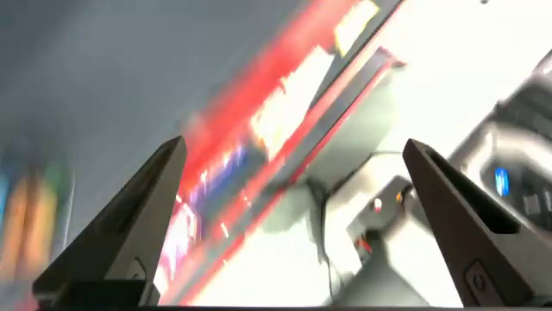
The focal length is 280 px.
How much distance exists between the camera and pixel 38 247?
0.184 m

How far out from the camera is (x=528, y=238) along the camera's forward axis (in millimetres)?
78

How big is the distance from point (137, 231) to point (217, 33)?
187 mm

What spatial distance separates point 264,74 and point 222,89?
36mm

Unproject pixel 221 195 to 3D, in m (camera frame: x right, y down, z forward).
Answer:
(-0.113, 0.071, 0.599)

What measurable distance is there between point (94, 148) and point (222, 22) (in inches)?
5.40

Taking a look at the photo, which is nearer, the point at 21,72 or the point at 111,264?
the point at 111,264

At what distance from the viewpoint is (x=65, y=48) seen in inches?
8.93

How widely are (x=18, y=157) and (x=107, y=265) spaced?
8.12 inches

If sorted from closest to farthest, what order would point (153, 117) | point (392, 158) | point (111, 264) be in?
point (111, 264)
point (153, 117)
point (392, 158)

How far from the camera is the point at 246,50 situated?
22.0 cm

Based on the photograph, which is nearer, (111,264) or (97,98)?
(111,264)

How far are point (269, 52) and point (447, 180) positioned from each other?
0.166 m

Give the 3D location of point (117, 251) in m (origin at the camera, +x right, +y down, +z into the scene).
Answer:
(-0.041, 0.023, 0.074)

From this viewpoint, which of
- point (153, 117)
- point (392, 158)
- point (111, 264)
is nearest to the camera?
point (111, 264)

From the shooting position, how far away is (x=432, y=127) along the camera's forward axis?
1.142 meters

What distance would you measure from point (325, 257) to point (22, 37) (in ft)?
3.272

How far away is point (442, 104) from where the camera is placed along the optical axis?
3.746ft

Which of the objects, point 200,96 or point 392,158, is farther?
point 392,158

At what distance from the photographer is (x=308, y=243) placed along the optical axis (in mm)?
1049

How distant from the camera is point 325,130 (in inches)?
41.20

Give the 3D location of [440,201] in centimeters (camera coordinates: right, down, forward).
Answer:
(5.9, 1.4, 10.1)

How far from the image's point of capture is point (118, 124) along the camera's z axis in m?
0.214
